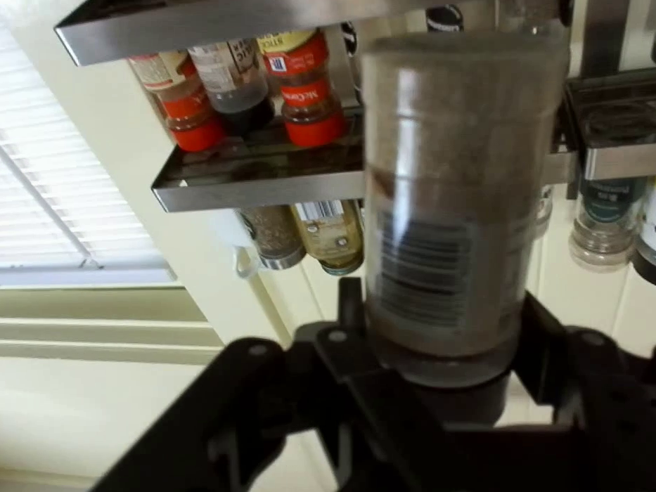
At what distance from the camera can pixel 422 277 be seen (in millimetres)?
120

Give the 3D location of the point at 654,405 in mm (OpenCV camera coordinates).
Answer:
(73, 36, 114)

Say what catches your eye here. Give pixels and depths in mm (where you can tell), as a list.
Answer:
- clear spice jar [454,190]
- top shelf [260,194]: 387 mm

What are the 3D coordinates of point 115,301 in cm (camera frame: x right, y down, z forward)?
(-34.7, 9.0, 84.8)

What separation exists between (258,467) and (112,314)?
81.3 cm

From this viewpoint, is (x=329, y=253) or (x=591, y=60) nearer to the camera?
(x=591, y=60)

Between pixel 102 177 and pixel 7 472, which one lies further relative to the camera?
pixel 7 472

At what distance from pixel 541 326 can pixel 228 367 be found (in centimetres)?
8.0

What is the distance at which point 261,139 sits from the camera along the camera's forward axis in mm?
413

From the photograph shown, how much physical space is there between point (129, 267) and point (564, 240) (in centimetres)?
60.2

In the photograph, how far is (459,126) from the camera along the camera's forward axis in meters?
0.10

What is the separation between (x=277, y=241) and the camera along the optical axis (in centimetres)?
42.8

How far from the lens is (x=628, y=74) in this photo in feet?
1.19

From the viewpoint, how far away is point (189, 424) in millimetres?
93

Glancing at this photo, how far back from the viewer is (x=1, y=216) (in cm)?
74.5

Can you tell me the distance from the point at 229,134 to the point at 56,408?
875mm

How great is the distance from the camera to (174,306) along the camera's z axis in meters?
0.82

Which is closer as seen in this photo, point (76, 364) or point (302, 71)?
point (302, 71)
